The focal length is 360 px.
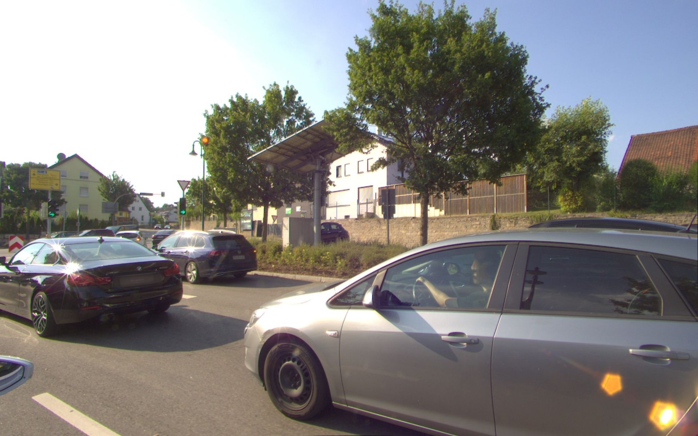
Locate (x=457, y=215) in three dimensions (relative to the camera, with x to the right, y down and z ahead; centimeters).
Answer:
(829, -67, 2739)

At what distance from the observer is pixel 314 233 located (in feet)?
47.9

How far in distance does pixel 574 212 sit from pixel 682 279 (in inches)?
875

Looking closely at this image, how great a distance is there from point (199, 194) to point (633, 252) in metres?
30.0

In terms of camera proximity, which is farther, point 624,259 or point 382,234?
point 382,234

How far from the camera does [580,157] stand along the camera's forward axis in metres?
18.5

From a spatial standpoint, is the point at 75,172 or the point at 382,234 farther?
the point at 75,172

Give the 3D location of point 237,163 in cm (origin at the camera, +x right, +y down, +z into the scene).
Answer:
(-491, -260, 1572)

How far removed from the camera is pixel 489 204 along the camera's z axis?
83.8ft

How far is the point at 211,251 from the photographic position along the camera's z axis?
964 cm

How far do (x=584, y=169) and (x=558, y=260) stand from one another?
21793 millimetres

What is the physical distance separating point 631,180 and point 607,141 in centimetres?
360

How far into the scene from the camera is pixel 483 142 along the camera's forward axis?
8990 mm

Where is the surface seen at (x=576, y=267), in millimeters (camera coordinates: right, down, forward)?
(1340, 243, 2106)

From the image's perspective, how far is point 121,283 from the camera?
529 centimetres

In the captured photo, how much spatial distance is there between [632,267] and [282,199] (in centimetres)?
1630

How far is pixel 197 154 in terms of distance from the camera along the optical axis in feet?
73.0

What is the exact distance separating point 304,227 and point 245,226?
37.0 m

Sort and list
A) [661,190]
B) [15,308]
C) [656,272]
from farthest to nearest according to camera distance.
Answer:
[661,190], [15,308], [656,272]

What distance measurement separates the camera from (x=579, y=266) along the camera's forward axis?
2098mm

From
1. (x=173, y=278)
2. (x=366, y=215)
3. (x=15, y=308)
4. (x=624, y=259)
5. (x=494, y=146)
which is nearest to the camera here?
(x=624, y=259)

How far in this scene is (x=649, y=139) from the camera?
116 ft

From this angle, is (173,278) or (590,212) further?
(590,212)
